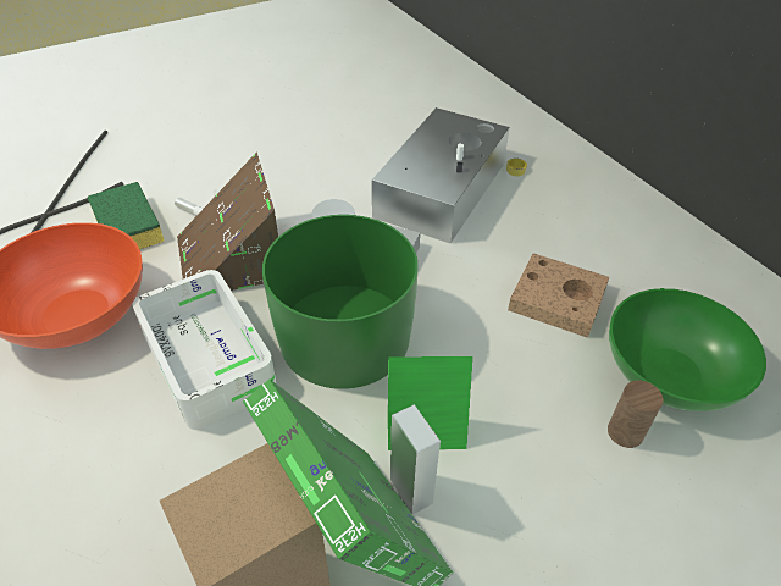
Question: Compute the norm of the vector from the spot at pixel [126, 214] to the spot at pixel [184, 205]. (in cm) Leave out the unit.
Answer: 8.0

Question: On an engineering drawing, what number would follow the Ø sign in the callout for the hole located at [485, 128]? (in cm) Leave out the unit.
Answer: 2.6

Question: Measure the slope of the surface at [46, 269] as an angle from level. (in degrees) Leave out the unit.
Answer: 49

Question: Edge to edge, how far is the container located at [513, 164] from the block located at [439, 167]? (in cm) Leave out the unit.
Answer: 0.7

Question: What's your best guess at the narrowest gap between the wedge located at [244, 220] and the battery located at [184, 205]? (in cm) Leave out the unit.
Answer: 2.5

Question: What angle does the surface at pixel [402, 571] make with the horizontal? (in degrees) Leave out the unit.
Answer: 90

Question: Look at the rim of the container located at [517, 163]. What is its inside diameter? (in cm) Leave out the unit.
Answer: 2.4

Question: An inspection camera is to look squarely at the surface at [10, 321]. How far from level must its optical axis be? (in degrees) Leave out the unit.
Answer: 44

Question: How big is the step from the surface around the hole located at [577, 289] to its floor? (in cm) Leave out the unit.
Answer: 2.0

